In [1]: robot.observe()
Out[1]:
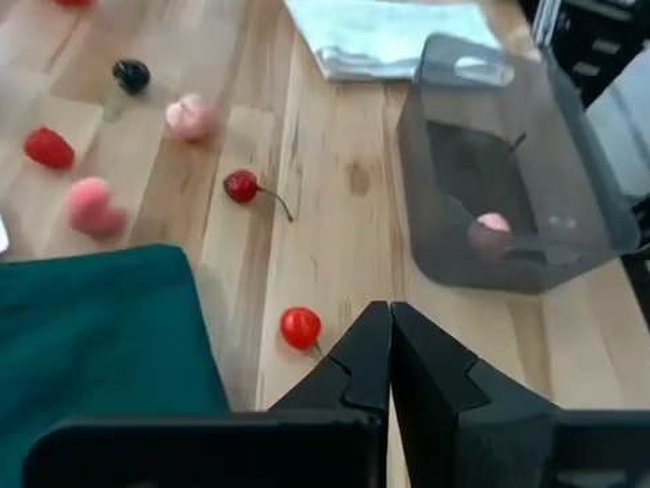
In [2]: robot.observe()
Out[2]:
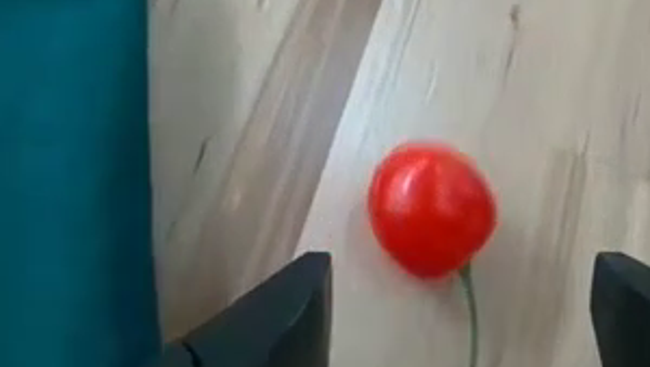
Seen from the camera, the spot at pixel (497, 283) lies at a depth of 14.6 centimeters.
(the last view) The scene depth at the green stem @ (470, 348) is 14.2 centimeters.
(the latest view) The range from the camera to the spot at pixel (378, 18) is 15.6 centimeters.
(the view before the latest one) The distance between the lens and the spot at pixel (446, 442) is 6.2 centimeters.
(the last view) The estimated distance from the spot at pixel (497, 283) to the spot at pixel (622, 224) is 3.4 centimeters.
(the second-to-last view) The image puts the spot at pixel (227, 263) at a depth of 29.2 centimeters.
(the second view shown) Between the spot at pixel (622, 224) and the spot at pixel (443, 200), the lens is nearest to the spot at pixel (443, 200).
